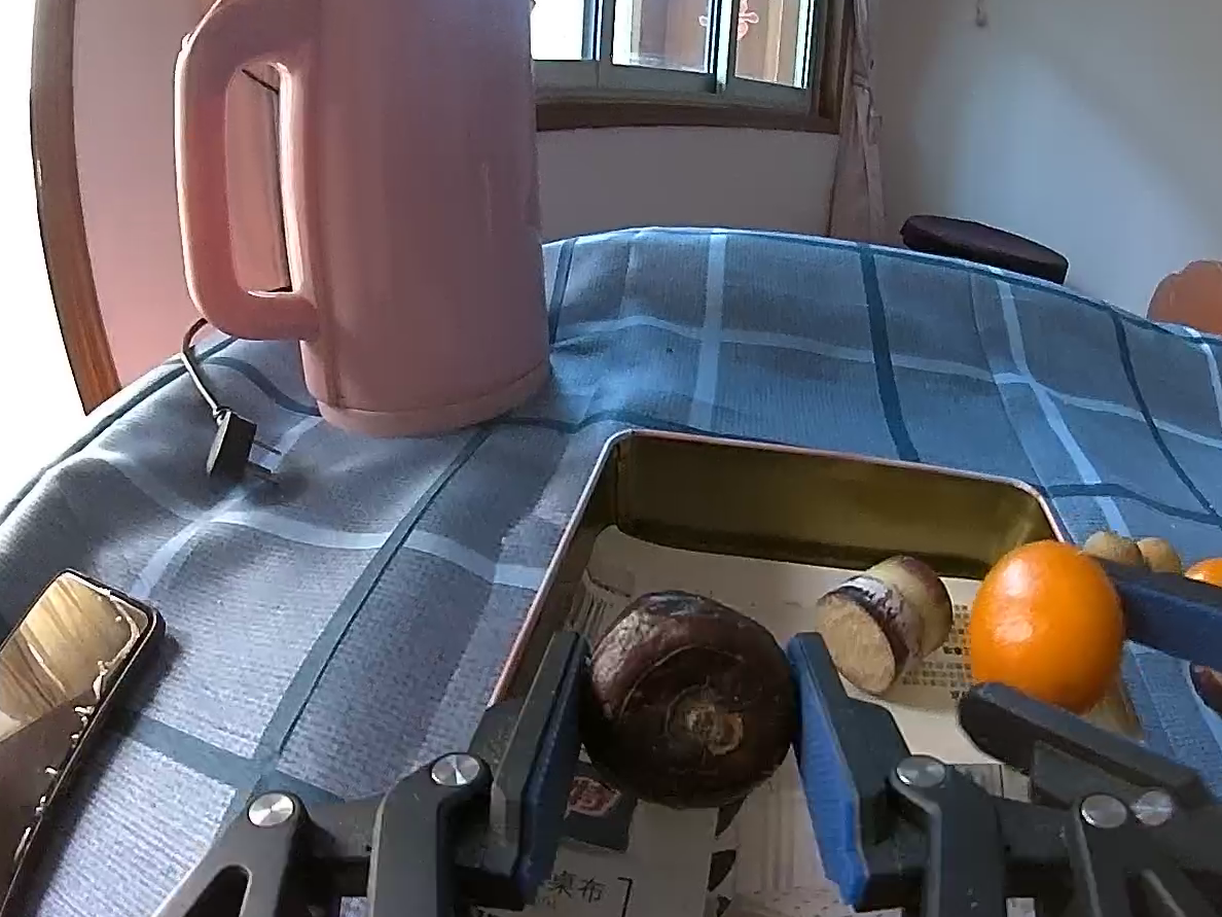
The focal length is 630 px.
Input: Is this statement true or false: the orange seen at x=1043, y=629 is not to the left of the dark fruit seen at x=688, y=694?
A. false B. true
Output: B
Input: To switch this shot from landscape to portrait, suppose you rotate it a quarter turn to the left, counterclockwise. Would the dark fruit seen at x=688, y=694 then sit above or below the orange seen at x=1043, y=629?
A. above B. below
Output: B
